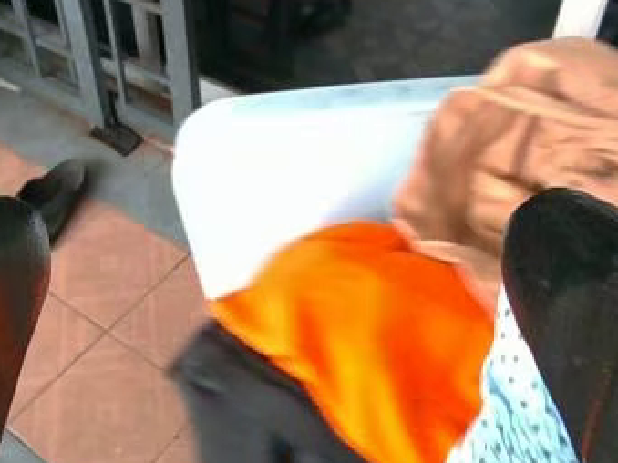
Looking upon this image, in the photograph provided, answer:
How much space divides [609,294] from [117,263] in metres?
1.050

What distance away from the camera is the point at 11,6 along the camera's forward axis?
1.273 metres

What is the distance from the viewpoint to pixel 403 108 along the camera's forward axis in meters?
0.361

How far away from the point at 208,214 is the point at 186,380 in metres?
0.111

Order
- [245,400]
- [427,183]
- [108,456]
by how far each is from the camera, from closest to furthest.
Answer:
[245,400] → [427,183] → [108,456]

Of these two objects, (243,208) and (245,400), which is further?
(243,208)

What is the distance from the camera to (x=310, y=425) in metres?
0.260

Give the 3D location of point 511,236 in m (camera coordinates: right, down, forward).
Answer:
(0.028, 0.001, 0.107)

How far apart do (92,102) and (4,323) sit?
3.976 feet

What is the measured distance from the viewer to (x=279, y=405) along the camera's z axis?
0.267 m

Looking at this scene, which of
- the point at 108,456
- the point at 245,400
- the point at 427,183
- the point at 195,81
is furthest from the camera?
the point at 195,81

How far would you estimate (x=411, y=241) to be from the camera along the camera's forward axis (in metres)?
0.309

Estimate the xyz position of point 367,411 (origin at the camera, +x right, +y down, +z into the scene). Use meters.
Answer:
(0.019, 0.059, 0.249)

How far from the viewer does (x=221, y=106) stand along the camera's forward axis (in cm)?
37.5

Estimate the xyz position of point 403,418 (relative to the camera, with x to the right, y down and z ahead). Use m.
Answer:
(0.030, 0.060, 0.245)

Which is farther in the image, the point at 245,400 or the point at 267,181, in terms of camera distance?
the point at 267,181

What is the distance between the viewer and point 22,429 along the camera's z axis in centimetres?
91.3

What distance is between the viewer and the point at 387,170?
0.373 meters

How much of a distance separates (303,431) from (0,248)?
0.631ft

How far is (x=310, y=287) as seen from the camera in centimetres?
28.7

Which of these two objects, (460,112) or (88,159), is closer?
(460,112)

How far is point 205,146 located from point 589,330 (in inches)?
11.72

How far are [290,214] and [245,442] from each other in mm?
142
